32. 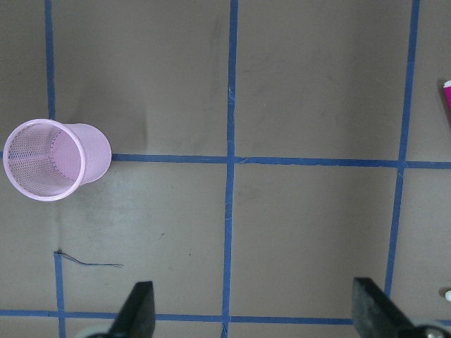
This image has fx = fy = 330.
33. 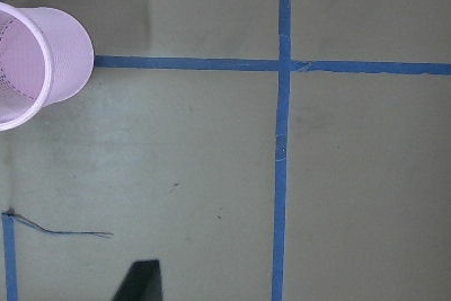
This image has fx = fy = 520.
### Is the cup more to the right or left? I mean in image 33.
left

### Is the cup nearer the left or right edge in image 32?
left

